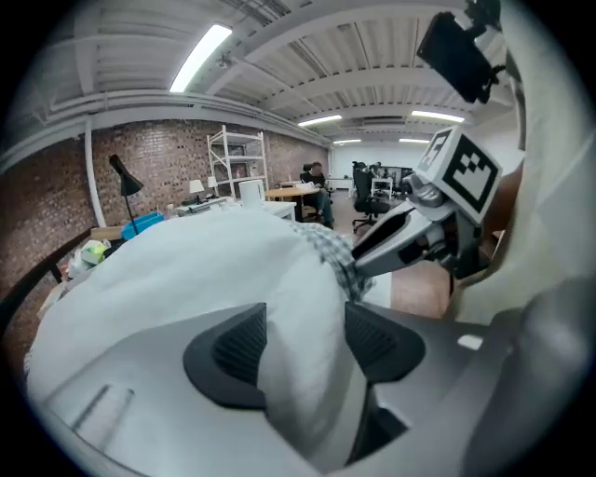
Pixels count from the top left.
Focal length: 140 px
The depth of the spot at pixel <197, 123> is 1.92 meters.
Between the spot at pixel <398, 136> and the spot at pixel <302, 132>, the distance is 4.08 meters.
Given the spot at pixel <333, 114> and the spot at pixel <363, 143>, the farther one from the lens is the spot at pixel <363, 143>.
The camera is separated from the spot at pixel <398, 136> by 4.55 meters.
In camera coordinates, the spot at pixel <189, 166> has a depth of 2.05 meters.
The segment joining the spot at pixel <197, 123> and the spot at pixel <241, 175> has a length of 1.48 meters.
